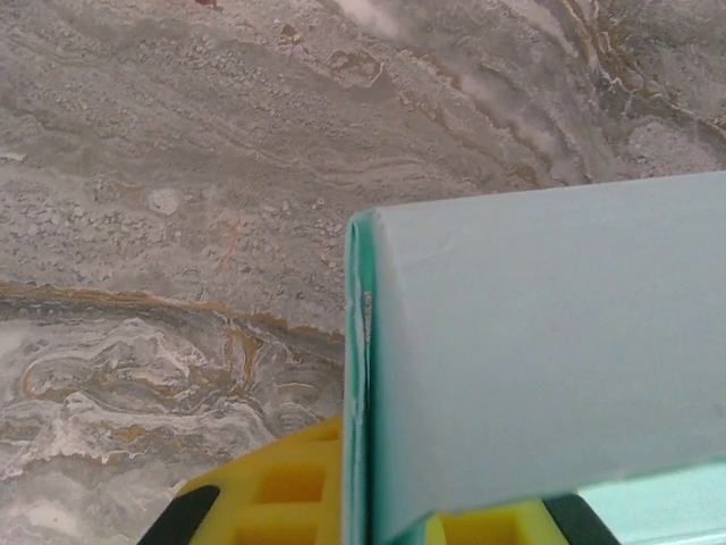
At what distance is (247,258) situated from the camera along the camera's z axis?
0.559ft

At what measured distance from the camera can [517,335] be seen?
3.09 inches

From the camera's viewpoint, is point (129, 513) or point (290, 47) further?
point (290, 47)

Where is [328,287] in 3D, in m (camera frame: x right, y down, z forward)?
(-0.016, 0.006, 0.175)

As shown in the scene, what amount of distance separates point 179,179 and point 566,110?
17.1cm

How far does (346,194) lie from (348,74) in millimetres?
51

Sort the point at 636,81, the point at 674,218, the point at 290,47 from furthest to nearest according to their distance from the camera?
the point at 636,81 → the point at 290,47 → the point at 674,218

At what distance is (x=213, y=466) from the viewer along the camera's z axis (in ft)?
0.530

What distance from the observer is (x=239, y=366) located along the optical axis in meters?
0.166

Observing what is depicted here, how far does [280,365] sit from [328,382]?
0.019 metres

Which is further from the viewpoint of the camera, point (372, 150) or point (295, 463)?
point (372, 150)

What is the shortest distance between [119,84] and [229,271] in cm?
8.2

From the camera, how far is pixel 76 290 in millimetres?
158

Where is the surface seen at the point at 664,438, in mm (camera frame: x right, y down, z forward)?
(44, 25, 66)

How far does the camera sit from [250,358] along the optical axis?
6.59 inches

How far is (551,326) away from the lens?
8.0 centimetres

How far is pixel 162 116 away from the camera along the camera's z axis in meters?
0.168

